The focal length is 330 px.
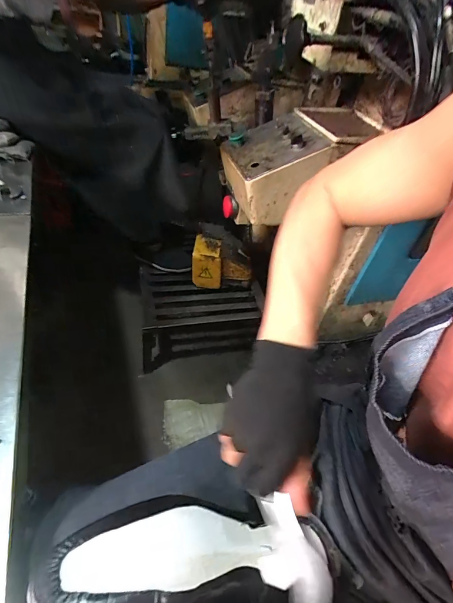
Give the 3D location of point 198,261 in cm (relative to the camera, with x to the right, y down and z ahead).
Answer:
(-9.8, -14.1, 116.0)

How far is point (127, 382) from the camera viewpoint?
123.4 centimetres

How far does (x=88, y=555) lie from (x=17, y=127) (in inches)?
39.84

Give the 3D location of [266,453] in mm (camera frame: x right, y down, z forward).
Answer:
(34, 129, 281)

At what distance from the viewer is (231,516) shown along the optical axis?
337mm

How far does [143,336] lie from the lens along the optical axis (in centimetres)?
125.0

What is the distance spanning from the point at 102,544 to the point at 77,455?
0.946 m

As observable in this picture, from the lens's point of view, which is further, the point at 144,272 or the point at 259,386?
the point at 144,272

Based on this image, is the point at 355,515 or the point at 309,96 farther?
the point at 309,96

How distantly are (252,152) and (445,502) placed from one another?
2.681 ft

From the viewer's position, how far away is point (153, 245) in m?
1.320

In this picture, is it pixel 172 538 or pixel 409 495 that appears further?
pixel 172 538

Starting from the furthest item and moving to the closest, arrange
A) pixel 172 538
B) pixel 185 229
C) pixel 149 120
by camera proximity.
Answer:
pixel 185 229 → pixel 149 120 → pixel 172 538

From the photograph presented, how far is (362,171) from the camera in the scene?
13.14 inches

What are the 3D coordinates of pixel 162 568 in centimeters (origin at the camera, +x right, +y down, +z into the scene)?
(-5.2, 21.9, 27.1)

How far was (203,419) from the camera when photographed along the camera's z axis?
0.605 metres

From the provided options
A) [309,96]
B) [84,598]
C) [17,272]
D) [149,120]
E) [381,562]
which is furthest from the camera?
[309,96]

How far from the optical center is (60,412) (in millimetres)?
1112

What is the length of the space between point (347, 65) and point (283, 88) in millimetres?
578

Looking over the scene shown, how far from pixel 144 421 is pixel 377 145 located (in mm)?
1181

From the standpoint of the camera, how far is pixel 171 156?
1.098m

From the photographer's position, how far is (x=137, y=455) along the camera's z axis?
3.806 feet

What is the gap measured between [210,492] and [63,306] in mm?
966
